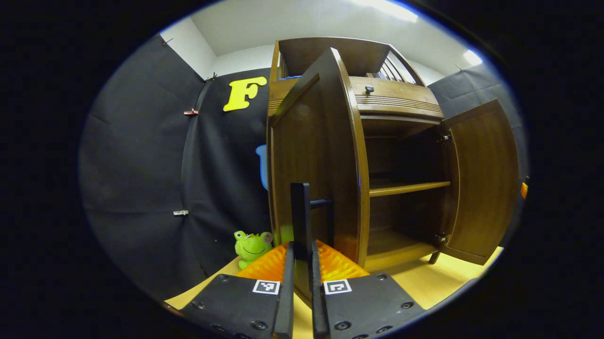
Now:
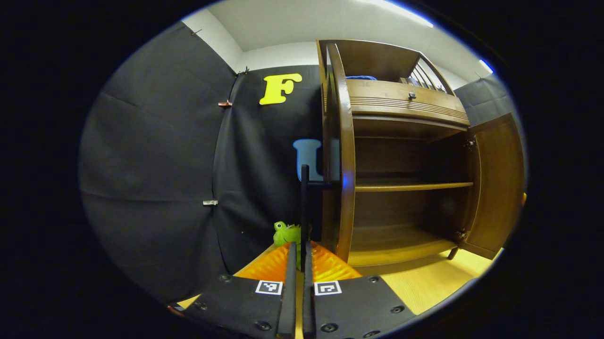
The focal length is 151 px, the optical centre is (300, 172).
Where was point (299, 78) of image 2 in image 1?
[263, 81]
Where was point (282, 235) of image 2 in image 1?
[241, 244]
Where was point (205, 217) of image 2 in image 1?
[177, 227]
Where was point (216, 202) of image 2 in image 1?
[186, 212]
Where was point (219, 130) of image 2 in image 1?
[185, 139]
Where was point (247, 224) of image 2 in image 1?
[218, 233]
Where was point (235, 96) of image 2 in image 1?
[201, 104]
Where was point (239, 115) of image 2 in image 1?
[204, 123]
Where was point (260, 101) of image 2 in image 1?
[224, 108]
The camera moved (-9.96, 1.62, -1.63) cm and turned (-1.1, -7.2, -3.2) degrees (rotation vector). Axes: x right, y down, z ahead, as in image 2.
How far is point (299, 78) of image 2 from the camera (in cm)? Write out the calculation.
In image 1: (263, 81)
Lens distortion: too large to triangulate
Estimated depth ≈ 90.0 cm
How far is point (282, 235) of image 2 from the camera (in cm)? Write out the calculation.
In image 1: (241, 244)
Lens distortion: too large to triangulate
Estimated depth ≈ 49.1 cm
